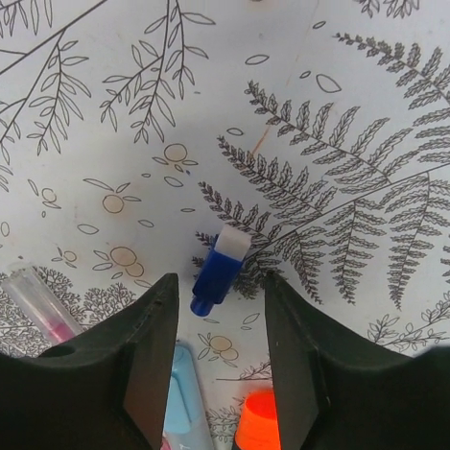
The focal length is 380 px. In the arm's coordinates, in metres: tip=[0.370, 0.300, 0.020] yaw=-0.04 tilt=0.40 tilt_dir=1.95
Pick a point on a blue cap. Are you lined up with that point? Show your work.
Blue cap: pixel (221, 260)
Spot straight below the gripper: (222, 282)
Gap right in the image ≈ 0.001 m
Gap up in the image ≈ 0.012 m
Image right, in the arm's axes = (cos(yaw), sin(yaw)) = (cos(-0.04), sin(-0.04)) = (0.999, -0.040)
Image up, in the arm's axes = (-sin(yaw), cos(yaw)) = (0.040, 0.999)
Move = gap right × image right + gap up × image up = 0.001 × (0.999, -0.040) + 0.012 × (0.040, 0.999) = (0.001, 0.012) m
New position = tip + move = (0.370, 0.300) + (0.001, 0.012) = (0.371, 0.312) m
Length of the move = √(0.001² + 0.012²) = 0.012 m
Lined up (within 0.02 m)? 0.012 < 0.02, so yes
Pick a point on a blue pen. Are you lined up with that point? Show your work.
Blue pen: pixel (190, 408)
Spot straight below the gripper: (222, 282)
Gap right in the image ≈ -0.014 m
Gap up in the image ≈ -0.069 m
Image right, in the arm's axes = (cos(yaw), sin(yaw)) = (cos(-0.04), sin(-0.04)) = (0.999, -0.040)
Image up, in the arm's axes = (-sin(yaw), cos(yaw)) = (0.040, 0.999)
Move = gap right × image right + gap up × image up = -0.014 × (0.999, -0.040) + (-0.069) × (0.040, 0.999) = (-0.017, -0.068) m
New position = tip + move = (0.370, 0.300) + (-0.017, -0.068) = (0.353, 0.232) m
Length of the move = √((-0.017)² + (-0.068)²) = 0.070 m
Lined up (within 0.02 m)? 0.070 ≥ 0.02, so no
